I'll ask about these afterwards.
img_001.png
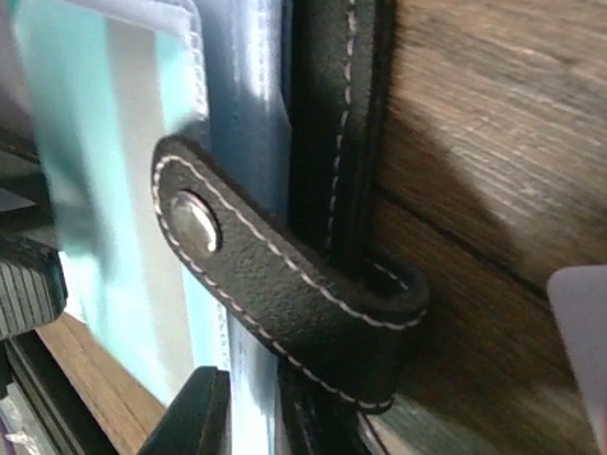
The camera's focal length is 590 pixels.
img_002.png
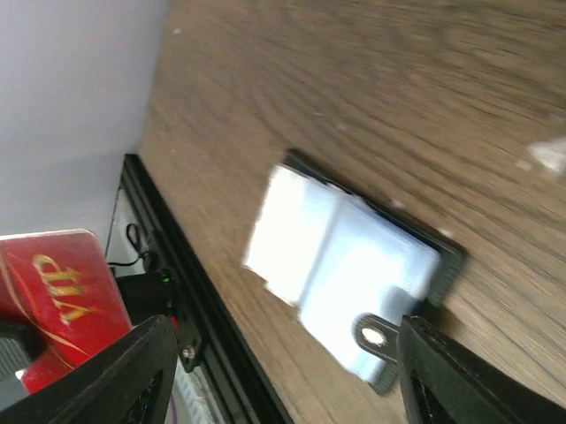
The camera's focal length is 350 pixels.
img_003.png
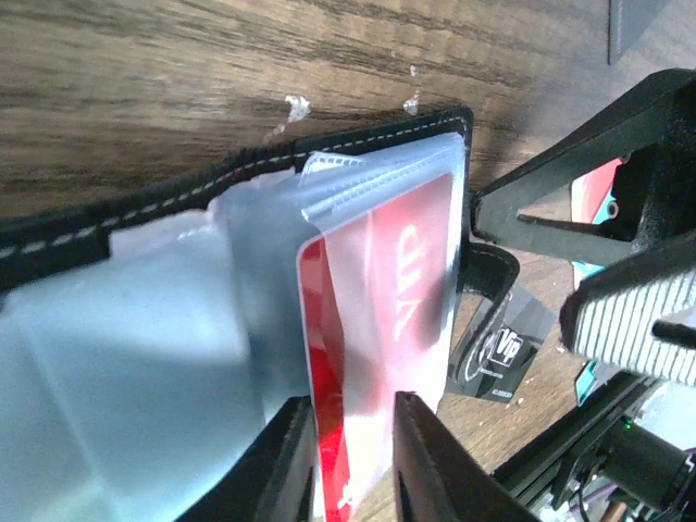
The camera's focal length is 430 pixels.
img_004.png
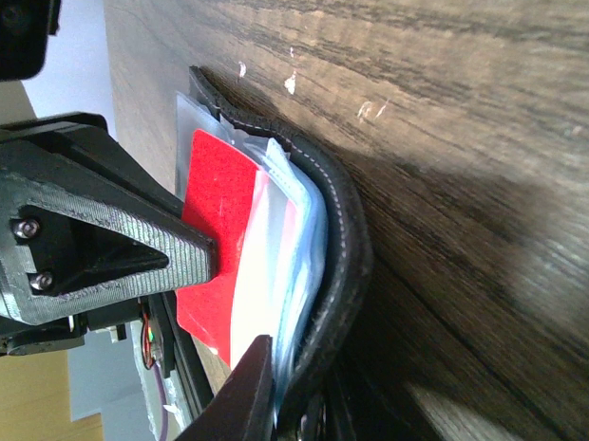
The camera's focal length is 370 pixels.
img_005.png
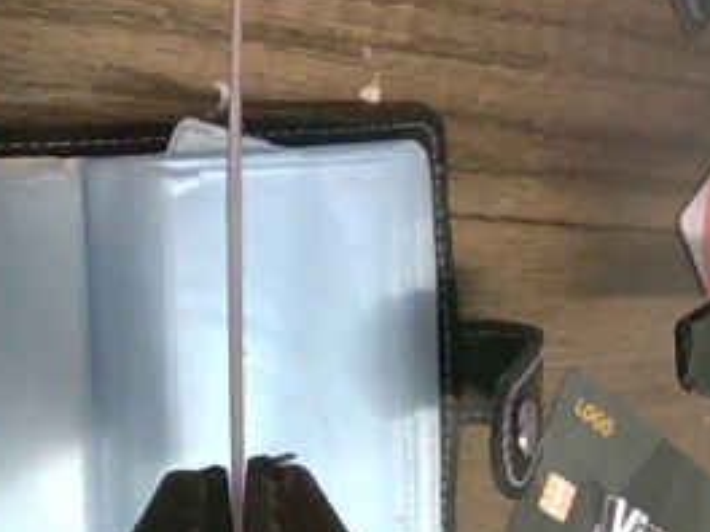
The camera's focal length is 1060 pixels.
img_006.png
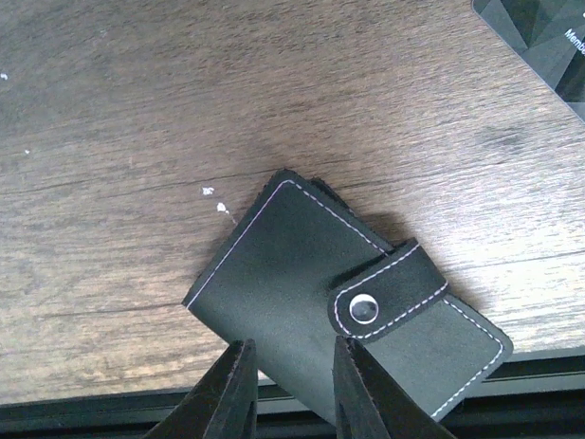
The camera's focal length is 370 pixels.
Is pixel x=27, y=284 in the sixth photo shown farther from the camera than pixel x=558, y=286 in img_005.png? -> No.
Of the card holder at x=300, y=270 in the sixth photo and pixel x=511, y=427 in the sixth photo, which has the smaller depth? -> The card holder at x=300, y=270 in the sixth photo.
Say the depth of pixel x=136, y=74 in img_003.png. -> 6.6 centimeters.
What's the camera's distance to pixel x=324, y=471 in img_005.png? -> 18.2 centimeters.
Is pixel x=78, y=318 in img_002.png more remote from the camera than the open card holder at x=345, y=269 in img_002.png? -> No.
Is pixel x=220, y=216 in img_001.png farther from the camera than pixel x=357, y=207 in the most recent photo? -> No.
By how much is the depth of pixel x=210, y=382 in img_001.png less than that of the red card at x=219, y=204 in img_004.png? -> 2.9 centimeters.
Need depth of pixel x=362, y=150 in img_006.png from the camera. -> 13.7 centimeters.
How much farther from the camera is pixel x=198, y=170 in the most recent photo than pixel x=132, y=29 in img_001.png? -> 6.5 centimeters.
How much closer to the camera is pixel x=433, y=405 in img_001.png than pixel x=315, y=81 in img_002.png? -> 16.7 centimeters.
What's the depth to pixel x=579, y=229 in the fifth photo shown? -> 24.6 centimeters.
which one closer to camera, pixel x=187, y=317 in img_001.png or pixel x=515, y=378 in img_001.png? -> Pixel x=515, y=378 in img_001.png.
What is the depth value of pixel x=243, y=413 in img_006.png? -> 7.6 centimeters.
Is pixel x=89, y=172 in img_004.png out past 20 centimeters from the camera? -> No.
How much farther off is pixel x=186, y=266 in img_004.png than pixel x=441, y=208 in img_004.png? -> 6.3 centimeters.
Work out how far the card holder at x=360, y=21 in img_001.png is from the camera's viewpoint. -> 6.9 centimeters.
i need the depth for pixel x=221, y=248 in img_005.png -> 16.1 centimeters.
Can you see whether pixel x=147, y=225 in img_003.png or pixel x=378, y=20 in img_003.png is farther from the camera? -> Pixel x=378, y=20 in img_003.png.
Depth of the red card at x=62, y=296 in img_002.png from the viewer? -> 11.7 centimeters.
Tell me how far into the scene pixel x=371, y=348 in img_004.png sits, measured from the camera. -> 8.3 centimeters.
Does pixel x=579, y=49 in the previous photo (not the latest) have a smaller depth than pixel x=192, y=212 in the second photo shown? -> Yes.
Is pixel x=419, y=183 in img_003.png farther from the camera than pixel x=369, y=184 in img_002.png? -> No.
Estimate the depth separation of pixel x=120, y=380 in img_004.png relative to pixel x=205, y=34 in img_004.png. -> 302.5 centimeters.
